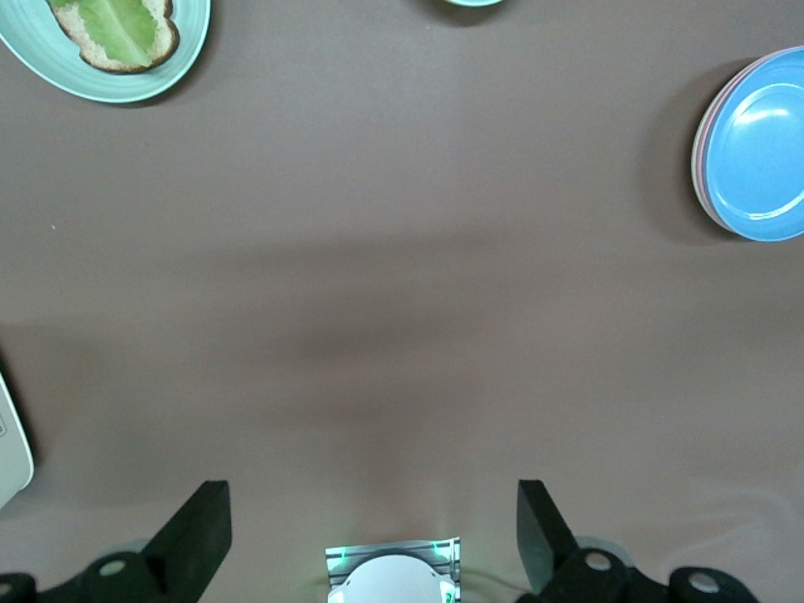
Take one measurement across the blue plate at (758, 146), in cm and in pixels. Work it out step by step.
True size ≈ 18.4 cm
Opposite edges: (753, 70), (753, 239)
Size in the image = 239 - 70 = 169 px
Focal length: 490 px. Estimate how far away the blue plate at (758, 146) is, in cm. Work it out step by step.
Distance from the camera = focal length * true size / size in the image = 490 * 18.4 / 169 = 53.3 cm
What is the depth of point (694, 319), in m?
0.62
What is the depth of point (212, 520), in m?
0.14
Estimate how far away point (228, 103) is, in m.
0.49
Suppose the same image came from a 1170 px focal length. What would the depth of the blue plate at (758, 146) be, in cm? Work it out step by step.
Distance from the camera = focal length * true size / size in the image = 1170 * 18.4 / 169 = 127.4 cm
